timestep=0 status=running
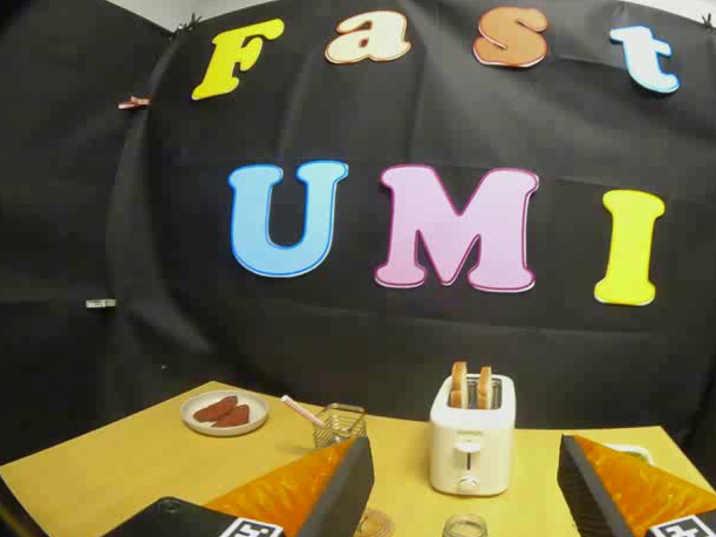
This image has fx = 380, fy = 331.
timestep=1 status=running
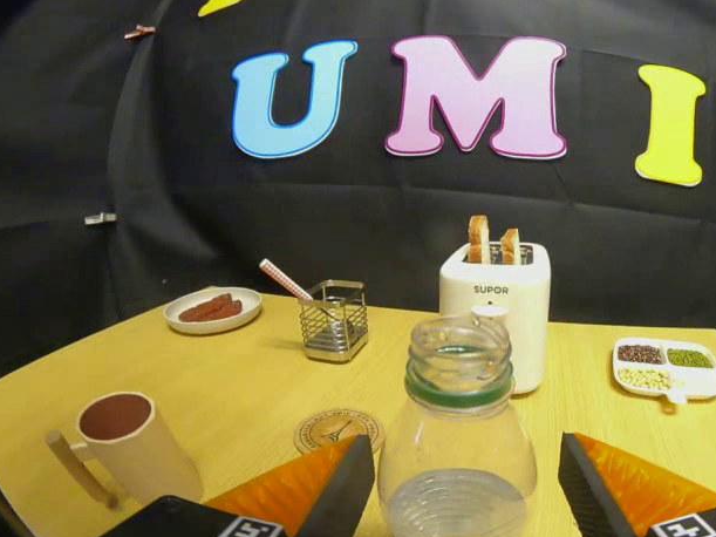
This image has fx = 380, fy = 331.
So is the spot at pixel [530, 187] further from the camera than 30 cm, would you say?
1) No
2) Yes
2) Yes
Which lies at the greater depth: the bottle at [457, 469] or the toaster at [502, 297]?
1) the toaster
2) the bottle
1) the toaster
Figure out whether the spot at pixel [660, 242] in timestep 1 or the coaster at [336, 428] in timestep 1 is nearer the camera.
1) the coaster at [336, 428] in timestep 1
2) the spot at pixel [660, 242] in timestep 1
1) the coaster at [336, 428] in timestep 1
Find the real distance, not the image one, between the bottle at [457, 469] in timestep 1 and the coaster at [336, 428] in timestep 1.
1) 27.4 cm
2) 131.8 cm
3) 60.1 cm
1) 27.4 cm
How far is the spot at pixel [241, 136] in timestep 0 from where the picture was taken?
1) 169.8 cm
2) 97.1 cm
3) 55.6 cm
2) 97.1 cm
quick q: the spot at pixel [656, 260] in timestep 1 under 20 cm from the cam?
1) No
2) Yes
1) No
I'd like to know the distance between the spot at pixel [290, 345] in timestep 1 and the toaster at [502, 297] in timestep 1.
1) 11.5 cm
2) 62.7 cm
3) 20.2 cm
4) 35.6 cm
4) 35.6 cm
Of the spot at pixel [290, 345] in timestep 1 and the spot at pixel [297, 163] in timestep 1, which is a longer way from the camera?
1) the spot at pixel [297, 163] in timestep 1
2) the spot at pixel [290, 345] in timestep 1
1) the spot at pixel [297, 163] in timestep 1
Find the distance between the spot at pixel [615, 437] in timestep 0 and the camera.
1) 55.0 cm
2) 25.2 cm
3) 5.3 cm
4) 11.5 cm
1) 55.0 cm
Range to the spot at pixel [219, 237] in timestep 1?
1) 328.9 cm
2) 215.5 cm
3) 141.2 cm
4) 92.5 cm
4) 92.5 cm
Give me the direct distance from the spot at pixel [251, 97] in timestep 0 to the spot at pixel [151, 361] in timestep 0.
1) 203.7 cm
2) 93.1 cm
2) 93.1 cm
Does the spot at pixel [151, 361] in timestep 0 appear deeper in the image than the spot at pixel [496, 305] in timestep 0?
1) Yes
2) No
1) Yes
